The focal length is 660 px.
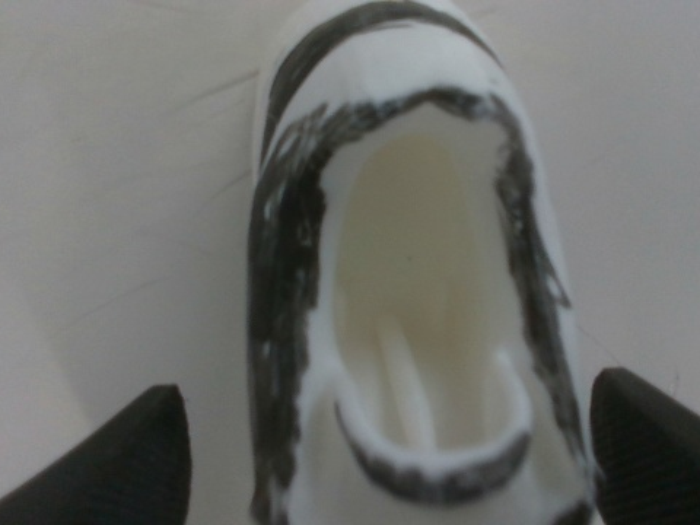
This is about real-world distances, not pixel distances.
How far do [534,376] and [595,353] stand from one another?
42 millimetres

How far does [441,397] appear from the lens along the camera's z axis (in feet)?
0.40

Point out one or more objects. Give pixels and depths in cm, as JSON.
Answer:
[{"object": "shoe", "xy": [410, 277], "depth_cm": 12.8}]

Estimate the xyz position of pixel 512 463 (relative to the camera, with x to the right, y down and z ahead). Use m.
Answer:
(0.028, 0.035, 0.115)

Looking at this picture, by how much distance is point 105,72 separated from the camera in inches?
5.53

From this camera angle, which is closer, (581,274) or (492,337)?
(492,337)

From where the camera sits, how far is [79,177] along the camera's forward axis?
0.14 meters

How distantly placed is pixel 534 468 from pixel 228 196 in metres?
0.09

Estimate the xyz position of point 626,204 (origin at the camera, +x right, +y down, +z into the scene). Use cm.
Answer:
(6.3, -1.3, 15.0)

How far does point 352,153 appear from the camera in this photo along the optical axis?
11.6 cm

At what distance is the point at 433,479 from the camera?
0.357 ft

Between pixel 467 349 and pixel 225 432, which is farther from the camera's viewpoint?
pixel 225 432

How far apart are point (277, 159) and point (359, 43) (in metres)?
0.03

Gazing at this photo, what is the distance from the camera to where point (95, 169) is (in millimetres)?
145

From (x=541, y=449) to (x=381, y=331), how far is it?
37 mm

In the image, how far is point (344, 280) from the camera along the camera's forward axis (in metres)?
0.13

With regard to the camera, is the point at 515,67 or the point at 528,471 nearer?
the point at 528,471

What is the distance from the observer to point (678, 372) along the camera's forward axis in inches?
6.42
